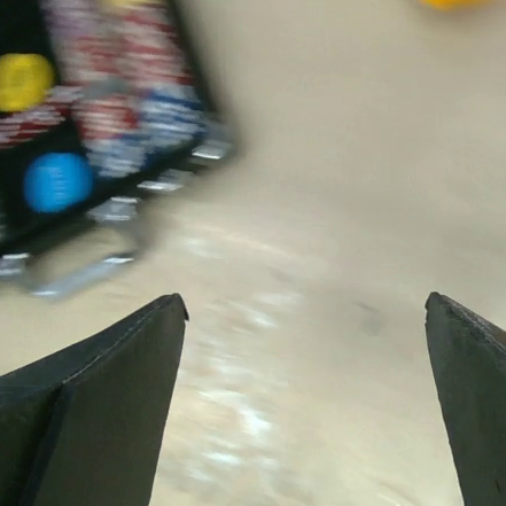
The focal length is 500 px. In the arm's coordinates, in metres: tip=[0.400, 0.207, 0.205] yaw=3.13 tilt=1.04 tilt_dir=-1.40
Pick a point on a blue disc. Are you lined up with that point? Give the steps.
Blue disc: at (59, 180)
Spot straight below the gripper: (386, 340)
Gap right in the picture ~ -0.247 m
Gap up in the picture ~ 0.123 m
Picture right, in the arm's axes = (cos(yaw), sin(yaw)) = (cos(3.13), sin(3.13)) = (-1.000, 0.012)
Picture up, in the arm's axes = (-sin(yaw), cos(yaw)) = (-0.012, -1.000)
Move = gap right * picture right + gap up * picture up = -0.247 * (-1.000, 0.012) + 0.123 * (-0.012, -1.000) = (0.246, -0.126) m
Goal = tip + move = (0.400, 0.207) + (0.246, -0.126) = (0.646, 0.081) m
Length of the move = sqrt(0.246**2 + (-0.126)**2) = 0.276 m
Lined up (within 0.02 m)? 0.276 >= 0.02, so no
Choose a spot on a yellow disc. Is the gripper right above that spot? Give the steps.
Yellow disc: at (18, 80)
Spot straight below the gripper: (386, 340)
Gap right in the picture ~ -0.292 m
Gap up in the picture ~ 0.213 m
Picture right, in the arm's axes = (cos(yaw), sin(yaw)) = (cos(3.13), sin(3.13)) = (-1.000, 0.012)
Picture up, in the arm's axes = (-sin(yaw), cos(yaw)) = (-0.012, -1.000)
Move = gap right * picture right + gap up * picture up = -0.292 * (-1.000, 0.012) + 0.213 * (-0.012, -1.000) = (0.289, -0.217) m
Goal = tip + move = (0.400, 0.207) + (0.289, -0.217) = (0.689, -0.010) m
Length of the move = sqrt(0.289**2 + (-0.217)**2) = 0.361 m
Lined up (within 0.02 m)? 0.361 >= 0.02, so no
